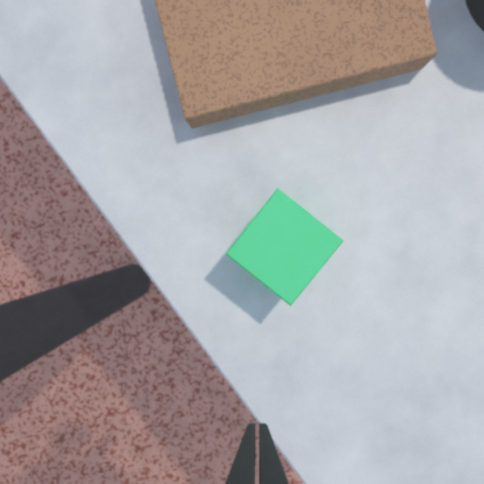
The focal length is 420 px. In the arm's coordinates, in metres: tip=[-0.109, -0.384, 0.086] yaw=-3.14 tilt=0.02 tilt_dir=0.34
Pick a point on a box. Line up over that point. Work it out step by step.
Box: pixel (286, 49)
Where the gripper would land: (261, 322)
Offset right in the image ≈ 0.014 m
Offset up in the image ≈ 0.166 m
Image right, in the arm's axes = (cos(yaw), sin(yaw)) = (cos(-3.14), sin(-3.14)) = (-1.000, -0.002)
Image up, in the arm's axes = (-sin(yaw), cos(yaw)) = (0.002, -1.000)
Move = offset right × image right + offset up × image up = 0.014 × (-1.000, -0.002) + 0.166 × (0.002, -1.000) = (-0.014, -0.166) m
New position = tip + move = (-0.109, -0.384) + (-0.014, -0.166) = (-0.123, -0.550) m
Distance to move = √((-0.014)² + (-0.166)²) = 0.167 m
Lined up to begin with (within 0.02 m)? 0.167 ≥ 0.02, so no
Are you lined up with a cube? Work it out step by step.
Cube: pixel (284, 247)
Where the gripper would land: (261, 322)
Offset right in the image ≈ 0.013 m
Offset up in the image ≈ 0.052 m
Image right, in the arm's axes = (cos(yaw), sin(yaw)) = (cos(-3.14), sin(-3.14)) = (-1.000, -0.002)
Image up, in the arm's axes = (-sin(yaw), cos(yaw)) = (0.002, -1.000)
Move = offset right × image right + offset up × image up = 0.013 × (-1.000, -0.002) + 0.052 × (0.002, -1.000) = (-0.013, -0.052) m
New position = tip + move = (-0.109, -0.384) + (-0.013, -0.052) = (-0.122, -0.436) m
Distance to move = √((-0.013)² + (-0.052)²) = 0.054 m
Lined up (within 0.02 m)? 0.054 ≥ 0.02, so no
